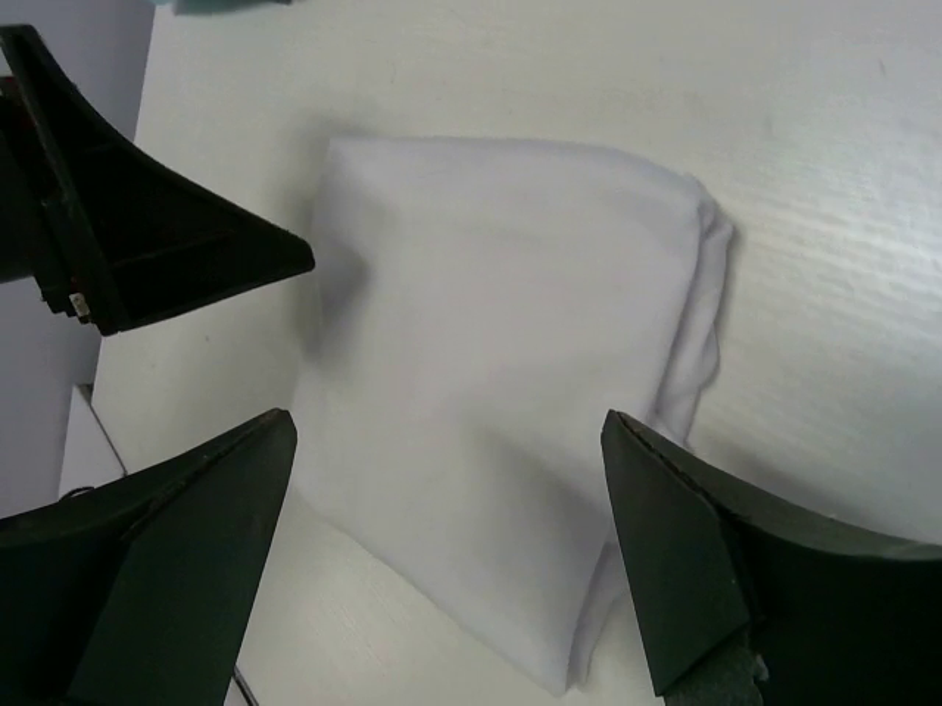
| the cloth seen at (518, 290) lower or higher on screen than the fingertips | Higher. |
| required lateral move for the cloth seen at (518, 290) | Right. |
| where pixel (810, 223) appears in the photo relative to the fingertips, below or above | Above. |
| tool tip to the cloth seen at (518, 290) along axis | 4.2 in. |
